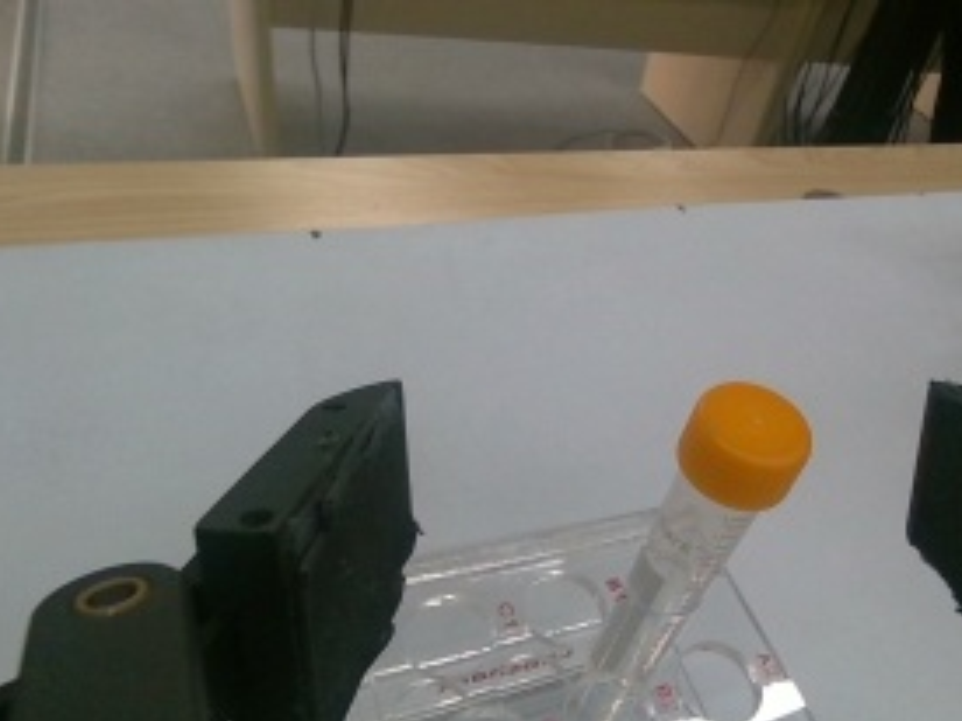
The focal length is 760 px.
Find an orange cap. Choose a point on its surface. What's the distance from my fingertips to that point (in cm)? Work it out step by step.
Where the fingertips would meet: pixel (650, 433), depth ≈ 11.2 cm
Orange cap: pixel (746, 435), depth ≈ 12.5 cm
Ahead = object depth − fingertip depth = 12.5 − 11.2 = 1.3 cm
Right of the fingertips ≈ 1.7 cm
Down from the fingertips ≈ 0.1 cm
Total distance = √(ahead² + right² + down²) = √(1.3² + 1.7² + 0.1²) = 2.1 cm
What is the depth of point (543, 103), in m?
2.144
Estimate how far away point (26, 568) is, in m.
0.206
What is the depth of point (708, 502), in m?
0.129
